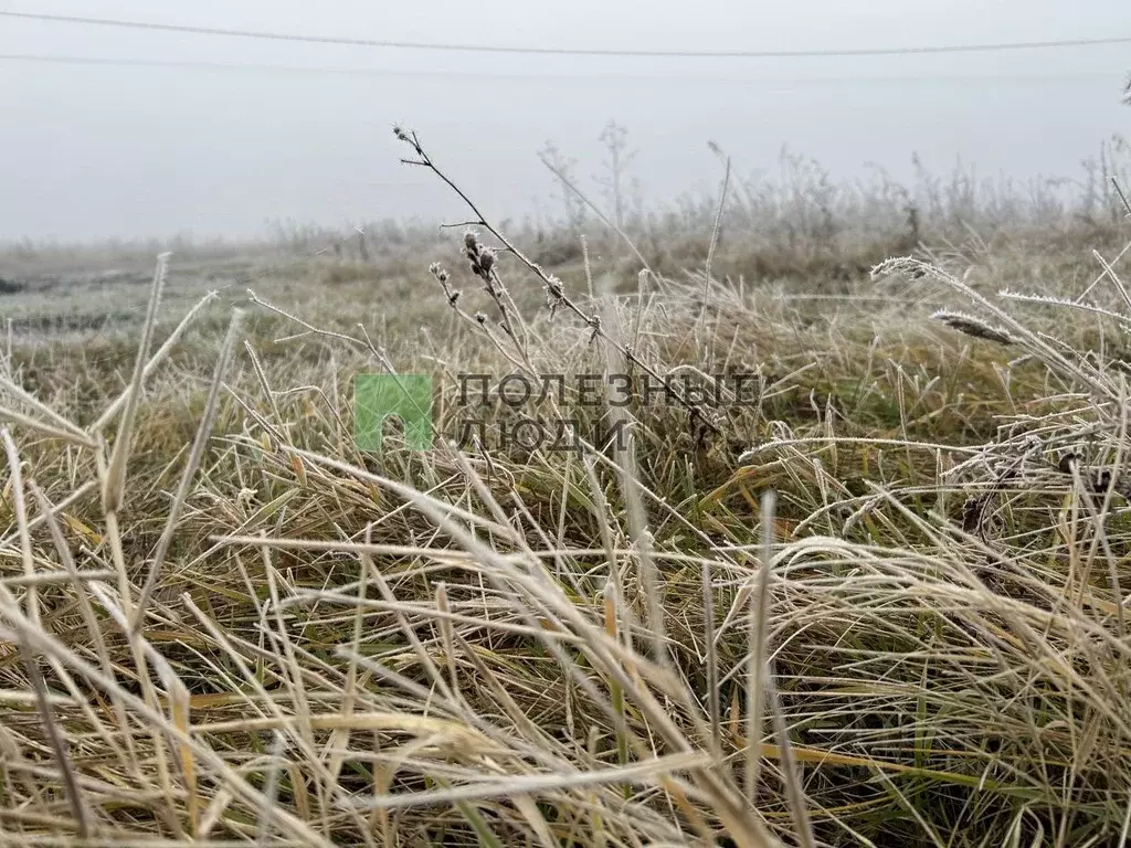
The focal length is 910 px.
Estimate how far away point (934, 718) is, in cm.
58.8
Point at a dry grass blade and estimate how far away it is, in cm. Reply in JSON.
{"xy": [545, 784], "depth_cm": 37.8}
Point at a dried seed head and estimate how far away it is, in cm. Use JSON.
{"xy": [974, 327], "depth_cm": 59.1}
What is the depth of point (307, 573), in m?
0.85
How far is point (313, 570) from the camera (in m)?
0.85
